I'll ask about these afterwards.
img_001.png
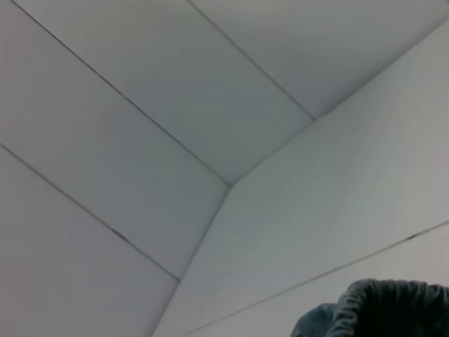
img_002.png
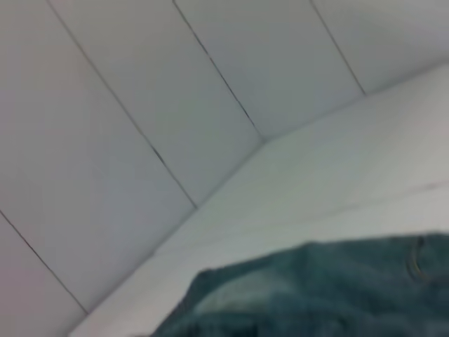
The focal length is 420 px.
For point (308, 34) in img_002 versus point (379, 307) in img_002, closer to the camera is point (379, 307) in img_002.
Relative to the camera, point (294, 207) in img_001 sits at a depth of 0.805 meters.
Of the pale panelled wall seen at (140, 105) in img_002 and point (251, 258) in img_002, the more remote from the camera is the pale panelled wall seen at (140, 105) in img_002.
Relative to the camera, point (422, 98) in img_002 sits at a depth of 0.851 meters.
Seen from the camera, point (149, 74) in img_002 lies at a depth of 1.177 meters.
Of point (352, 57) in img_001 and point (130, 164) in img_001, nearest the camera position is point (352, 57) in img_001.
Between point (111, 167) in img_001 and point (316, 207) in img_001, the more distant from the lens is point (111, 167) in img_001.
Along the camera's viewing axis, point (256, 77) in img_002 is 1.284 meters out.
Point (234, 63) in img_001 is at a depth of 1.066 meters.
